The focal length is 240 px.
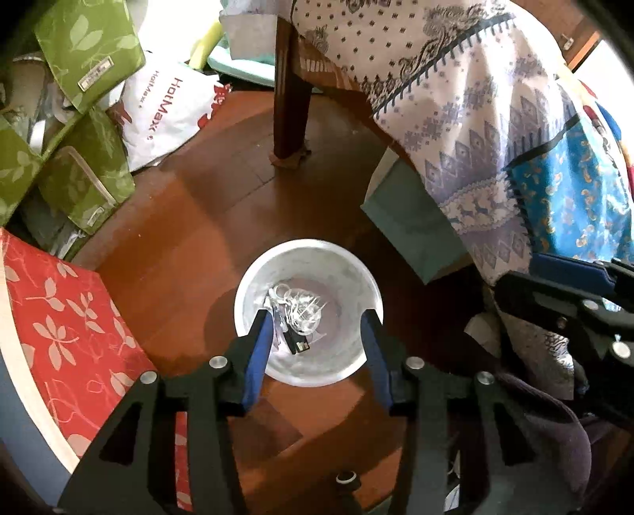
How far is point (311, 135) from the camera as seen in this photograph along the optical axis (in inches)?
23.84

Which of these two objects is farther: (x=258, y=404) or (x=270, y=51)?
(x=270, y=51)

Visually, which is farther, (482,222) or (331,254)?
(331,254)

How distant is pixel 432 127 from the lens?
0.163 metres

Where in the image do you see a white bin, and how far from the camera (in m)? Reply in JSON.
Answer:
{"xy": [349, 273], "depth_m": 0.333}

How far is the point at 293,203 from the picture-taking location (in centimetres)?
53.9

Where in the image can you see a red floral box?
(60, 317)

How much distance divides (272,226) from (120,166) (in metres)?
0.421

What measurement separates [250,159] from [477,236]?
0.527 meters

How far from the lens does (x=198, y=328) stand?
433 mm

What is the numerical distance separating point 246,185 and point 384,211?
1.047 ft

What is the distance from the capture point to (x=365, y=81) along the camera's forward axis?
0.196 metres

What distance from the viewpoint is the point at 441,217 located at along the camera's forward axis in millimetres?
397

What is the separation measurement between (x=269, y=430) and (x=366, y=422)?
204 millimetres

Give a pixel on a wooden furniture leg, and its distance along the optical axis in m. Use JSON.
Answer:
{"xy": [291, 107], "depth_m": 0.394}

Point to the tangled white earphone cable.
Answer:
(299, 309)

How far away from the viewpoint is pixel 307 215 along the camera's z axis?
1.759 ft

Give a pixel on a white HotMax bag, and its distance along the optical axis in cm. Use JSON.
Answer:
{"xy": [167, 107], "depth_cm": 42.3}

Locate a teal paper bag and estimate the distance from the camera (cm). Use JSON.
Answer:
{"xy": [412, 226], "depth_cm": 46.4}

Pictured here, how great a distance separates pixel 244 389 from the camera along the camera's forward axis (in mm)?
68

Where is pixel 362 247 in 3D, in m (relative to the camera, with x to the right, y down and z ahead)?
(0.100, -0.018, 0.534)

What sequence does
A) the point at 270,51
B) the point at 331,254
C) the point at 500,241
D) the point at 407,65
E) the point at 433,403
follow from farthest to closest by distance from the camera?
the point at 270,51 > the point at 331,254 > the point at 500,241 > the point at 407,65 > the point at 433,403

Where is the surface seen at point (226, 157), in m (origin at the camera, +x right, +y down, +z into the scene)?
(-0.229, -0.248, 0.549)
